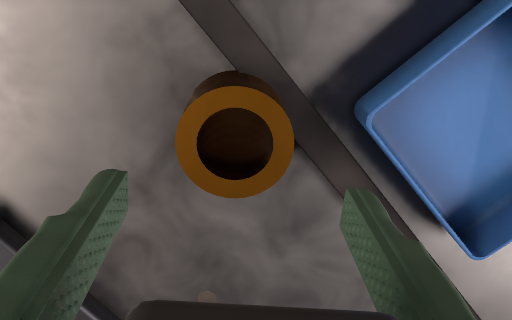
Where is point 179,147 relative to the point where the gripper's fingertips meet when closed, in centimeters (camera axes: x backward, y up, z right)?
(-8.4, 2.2, -3.7)

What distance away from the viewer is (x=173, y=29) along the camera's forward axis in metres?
0.28

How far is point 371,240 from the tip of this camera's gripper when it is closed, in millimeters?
54

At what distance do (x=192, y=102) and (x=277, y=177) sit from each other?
0.216 ft

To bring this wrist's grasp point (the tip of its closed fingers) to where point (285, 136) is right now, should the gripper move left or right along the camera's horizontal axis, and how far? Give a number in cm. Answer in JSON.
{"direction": "right", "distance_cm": 2.4}

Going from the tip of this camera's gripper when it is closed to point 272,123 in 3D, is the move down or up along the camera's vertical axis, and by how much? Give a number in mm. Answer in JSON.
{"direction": "up", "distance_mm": 35}

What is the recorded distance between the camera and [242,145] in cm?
30.6

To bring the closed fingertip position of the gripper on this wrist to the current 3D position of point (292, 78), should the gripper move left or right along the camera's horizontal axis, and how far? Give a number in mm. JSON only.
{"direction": "right", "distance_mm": 31}

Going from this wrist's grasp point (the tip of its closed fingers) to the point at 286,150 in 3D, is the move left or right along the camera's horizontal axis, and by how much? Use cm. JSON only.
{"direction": "right", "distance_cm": 2.5}

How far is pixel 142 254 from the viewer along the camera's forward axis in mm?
334

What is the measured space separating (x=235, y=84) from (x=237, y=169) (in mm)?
80

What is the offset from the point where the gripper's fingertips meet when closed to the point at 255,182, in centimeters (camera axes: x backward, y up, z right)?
(-9.4, 0.2, 0.7)

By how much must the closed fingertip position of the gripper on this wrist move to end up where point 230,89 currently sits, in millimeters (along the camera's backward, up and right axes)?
(-73, 53, -7)

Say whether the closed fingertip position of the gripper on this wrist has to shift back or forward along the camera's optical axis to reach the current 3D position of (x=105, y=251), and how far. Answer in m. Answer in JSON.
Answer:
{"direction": "back", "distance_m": 0.033}

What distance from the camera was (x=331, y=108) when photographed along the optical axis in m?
0.30

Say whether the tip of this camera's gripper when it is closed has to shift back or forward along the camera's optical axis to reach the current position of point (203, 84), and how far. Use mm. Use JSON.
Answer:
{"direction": "forward", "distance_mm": 107}

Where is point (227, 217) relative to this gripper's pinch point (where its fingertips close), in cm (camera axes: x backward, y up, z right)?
(-15.8, -2.8, -1.4)

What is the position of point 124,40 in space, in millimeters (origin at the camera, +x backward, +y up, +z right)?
(-278, 75, -83)

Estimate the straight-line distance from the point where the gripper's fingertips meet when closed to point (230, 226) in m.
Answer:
0.17

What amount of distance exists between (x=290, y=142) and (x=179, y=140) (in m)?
0.06
